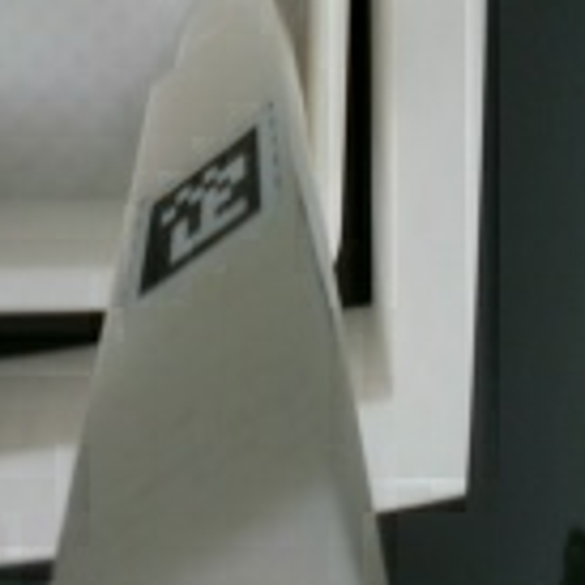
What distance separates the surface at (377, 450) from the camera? 18.7 cm
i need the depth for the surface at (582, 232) 20.6 cm
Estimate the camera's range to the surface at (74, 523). 7.4 cm
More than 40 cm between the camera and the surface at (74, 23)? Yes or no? no
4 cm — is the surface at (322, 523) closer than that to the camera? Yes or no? no
